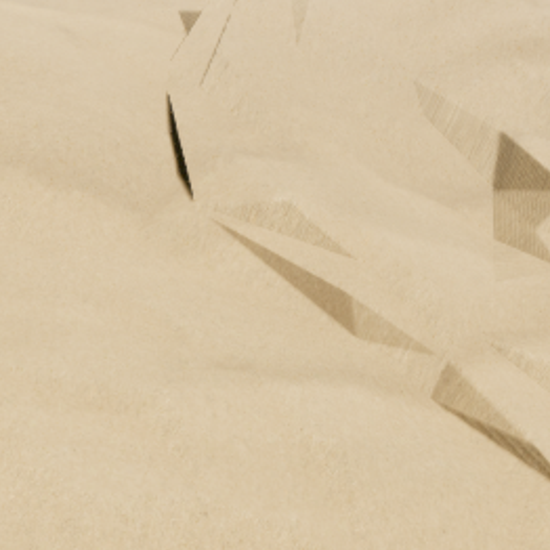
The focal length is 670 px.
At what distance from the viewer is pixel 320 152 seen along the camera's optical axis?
3.58 metres

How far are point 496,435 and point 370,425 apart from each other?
22.6 inches

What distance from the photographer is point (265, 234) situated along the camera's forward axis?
3153 mm

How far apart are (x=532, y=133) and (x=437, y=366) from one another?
5.41ft

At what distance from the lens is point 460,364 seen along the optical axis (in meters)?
3.19

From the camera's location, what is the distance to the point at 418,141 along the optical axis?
3.99 m

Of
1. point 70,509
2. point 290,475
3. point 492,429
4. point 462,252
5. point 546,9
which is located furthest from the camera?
point 546,9

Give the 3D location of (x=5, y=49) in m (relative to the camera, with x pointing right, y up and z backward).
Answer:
(-1.46, 1.22, -3.36)

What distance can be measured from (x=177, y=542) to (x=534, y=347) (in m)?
1.85

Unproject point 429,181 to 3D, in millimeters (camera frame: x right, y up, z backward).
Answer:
(873, 563, -3954)

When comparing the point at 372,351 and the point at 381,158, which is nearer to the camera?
the point at 372,351

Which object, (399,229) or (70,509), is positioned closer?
(70,509)

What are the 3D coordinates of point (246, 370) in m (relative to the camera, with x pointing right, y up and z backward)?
(-0.13, -0.37, -2.78)

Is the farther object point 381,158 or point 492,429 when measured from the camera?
point 381,158

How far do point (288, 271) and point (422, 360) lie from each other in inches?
28.6

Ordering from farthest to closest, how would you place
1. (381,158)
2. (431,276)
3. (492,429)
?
(381,158) → (431,276) → (492,429)

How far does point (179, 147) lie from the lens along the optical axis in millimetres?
3601

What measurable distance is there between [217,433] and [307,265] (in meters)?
0.89

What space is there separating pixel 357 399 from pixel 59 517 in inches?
50.3

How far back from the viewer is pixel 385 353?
3228 millimetres

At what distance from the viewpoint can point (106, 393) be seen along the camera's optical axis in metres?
2.47

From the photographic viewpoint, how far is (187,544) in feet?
7.54

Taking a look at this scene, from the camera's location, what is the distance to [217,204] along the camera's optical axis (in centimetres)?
315
